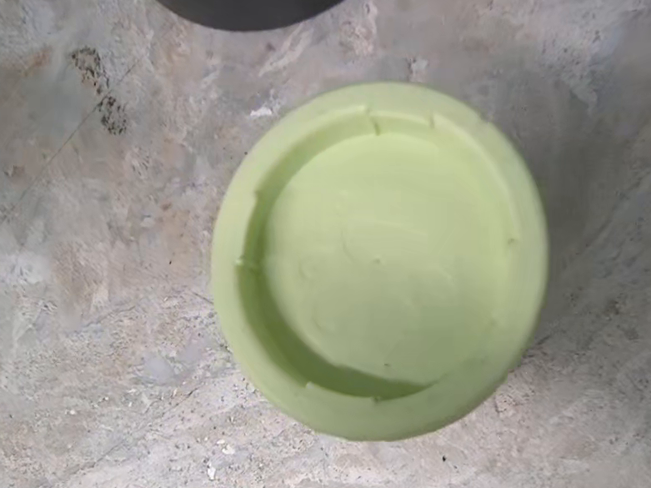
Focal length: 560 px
The real-world width of the pale yellow-green lid is close to 8.0 cm.
